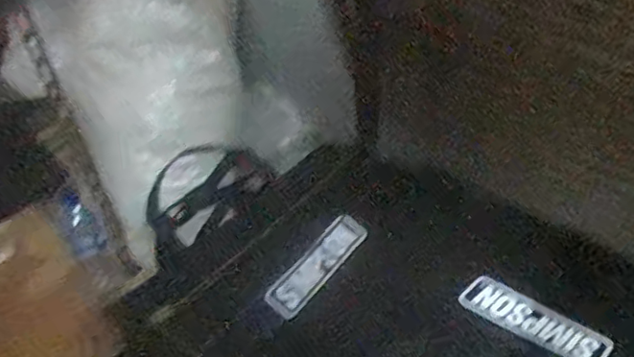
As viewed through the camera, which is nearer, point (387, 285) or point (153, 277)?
point (387, 285)

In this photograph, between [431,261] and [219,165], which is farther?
[219,165]

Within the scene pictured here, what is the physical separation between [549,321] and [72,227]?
968 millimetres

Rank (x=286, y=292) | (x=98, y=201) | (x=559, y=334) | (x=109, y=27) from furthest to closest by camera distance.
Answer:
(x=109, y=27) > (x=98, y=201) > (x=286, y=292) > (x=559, y=334)

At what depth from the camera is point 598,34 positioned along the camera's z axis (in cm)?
92.5

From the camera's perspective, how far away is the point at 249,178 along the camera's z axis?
140.2 centimetres

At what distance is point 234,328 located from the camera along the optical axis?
1.213 metres

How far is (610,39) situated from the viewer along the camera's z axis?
0.924 m

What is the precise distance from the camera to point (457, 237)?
3.689ft

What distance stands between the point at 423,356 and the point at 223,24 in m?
0.858

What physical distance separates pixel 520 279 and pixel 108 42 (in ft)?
3.596

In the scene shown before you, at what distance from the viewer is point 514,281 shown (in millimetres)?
1093

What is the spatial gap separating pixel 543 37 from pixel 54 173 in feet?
3.152

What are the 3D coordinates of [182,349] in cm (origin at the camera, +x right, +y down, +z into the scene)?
(-27.2, 34.7, 122.0)

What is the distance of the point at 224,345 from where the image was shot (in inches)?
47.83

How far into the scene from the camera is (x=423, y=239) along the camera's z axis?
3.750 ft

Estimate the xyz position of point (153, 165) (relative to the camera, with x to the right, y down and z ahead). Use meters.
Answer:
(-0.359, -0.029, 1.325)

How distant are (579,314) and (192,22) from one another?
1.010 metres

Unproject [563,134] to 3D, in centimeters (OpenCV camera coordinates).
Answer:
(43.2, -7.6, 104.2)

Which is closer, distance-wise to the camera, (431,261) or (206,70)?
(431,261)

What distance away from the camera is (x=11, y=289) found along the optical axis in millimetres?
1316

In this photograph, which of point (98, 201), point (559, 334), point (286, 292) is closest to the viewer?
point (559, 334)

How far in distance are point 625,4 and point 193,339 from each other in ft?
3.216
